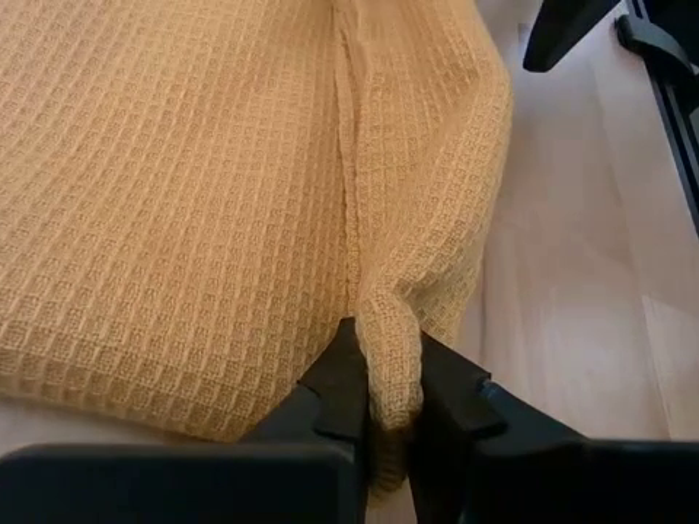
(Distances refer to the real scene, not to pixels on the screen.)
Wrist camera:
point x=578, y=270–point x=72, y=290 distance	13.5cm
point x=72, y=290 vs point x=610, y=201 nearer camera	point x=72, y=290
point x=166, y=431 depth from viewpoint	9.7cm
deeper object, point x=603, y=427 vs point x=539, y=169	point x=539, y=169
